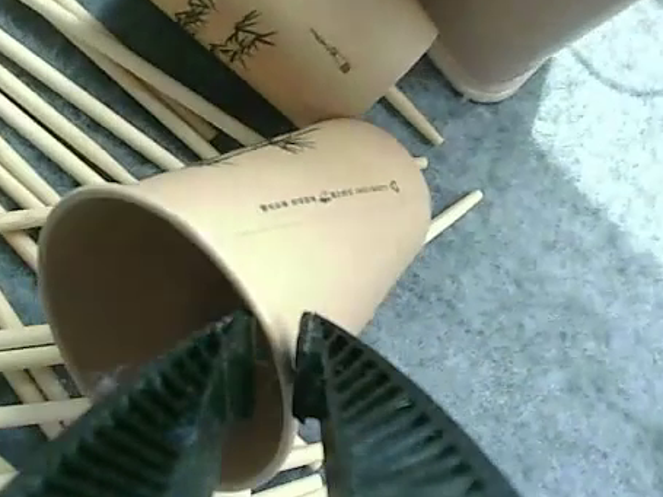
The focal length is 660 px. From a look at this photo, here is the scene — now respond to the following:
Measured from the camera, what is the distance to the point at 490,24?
0.222m

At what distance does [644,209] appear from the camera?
0.274 metres

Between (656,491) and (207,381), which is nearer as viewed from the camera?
(207,381)

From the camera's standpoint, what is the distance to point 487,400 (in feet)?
0.790

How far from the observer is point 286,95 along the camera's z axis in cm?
19.4

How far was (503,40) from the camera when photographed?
0.733ft

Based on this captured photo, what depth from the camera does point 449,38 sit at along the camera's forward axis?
241 millimetres

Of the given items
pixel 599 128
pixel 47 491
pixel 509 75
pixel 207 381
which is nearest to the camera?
pixel 47 491

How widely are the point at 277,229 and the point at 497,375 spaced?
137 millimetres

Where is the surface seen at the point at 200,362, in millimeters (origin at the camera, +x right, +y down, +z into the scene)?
(-22, 19, 111)

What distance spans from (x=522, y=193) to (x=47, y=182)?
172 mm

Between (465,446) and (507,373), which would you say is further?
(507,373)

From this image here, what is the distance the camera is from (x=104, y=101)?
21.2 centimetres

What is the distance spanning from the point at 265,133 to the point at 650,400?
0.177 meters

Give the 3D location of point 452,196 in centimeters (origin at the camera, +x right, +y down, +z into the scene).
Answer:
(4.5, -2.0, 24.8)

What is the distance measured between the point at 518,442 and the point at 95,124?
183 millimetres

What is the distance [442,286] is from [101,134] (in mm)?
130

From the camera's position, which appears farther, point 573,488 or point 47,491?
point 573,488

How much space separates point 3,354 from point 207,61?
0.378 ft

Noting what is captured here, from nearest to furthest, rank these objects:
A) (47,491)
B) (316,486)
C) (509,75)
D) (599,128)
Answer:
(47,491) → (316,486) → (509,75) → (599,128)

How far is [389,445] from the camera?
3.67 inches

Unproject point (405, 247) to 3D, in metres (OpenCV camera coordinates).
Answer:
(0.021, 0.000, 0.183)

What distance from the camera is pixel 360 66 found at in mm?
184
